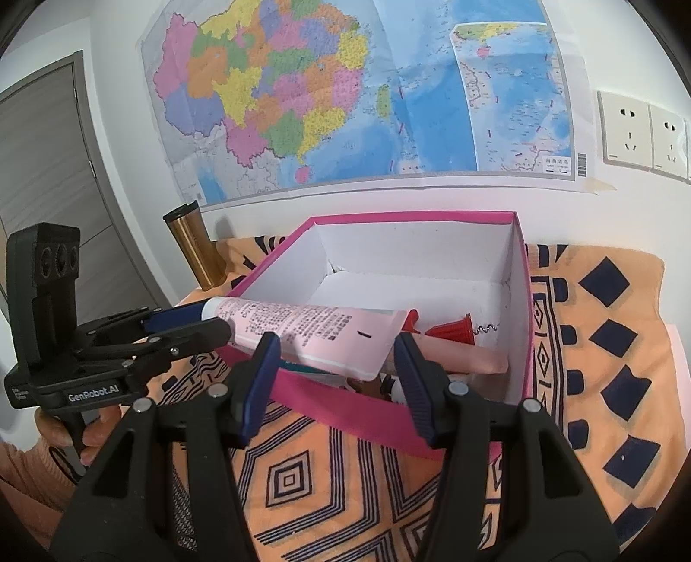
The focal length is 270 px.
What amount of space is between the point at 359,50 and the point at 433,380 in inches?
14.44

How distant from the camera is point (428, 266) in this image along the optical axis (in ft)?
1.152

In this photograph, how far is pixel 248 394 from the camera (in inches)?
2.94

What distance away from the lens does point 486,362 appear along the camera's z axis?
0.636 ft

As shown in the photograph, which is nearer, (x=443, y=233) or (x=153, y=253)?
(x=443, y=233)

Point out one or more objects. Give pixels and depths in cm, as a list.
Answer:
- box (354, 410): 16.1 cm
- peach tube (470, 362): 20.1 cm
- red corkscrew (458, 333): 24.3 cm

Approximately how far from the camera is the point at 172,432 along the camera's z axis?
0.197ft

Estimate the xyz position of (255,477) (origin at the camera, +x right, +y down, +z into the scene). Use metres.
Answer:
(-0.077, 0.199, 0.192)

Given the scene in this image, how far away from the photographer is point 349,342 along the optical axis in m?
0.122

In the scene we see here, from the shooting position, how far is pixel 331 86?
30.7 cm

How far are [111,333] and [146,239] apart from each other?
4.426 ft

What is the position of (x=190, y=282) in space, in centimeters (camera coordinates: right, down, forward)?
(-66.2, 5.1, 109.1)

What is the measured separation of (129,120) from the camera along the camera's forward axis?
0.658 m

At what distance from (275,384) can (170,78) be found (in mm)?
727

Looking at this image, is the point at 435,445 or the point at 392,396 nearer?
the point at 435,445

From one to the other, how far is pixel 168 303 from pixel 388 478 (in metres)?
1.572

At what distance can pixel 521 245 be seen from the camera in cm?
20.2

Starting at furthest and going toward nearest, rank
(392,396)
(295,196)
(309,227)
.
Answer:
(295,196), (309,227), (392,396)
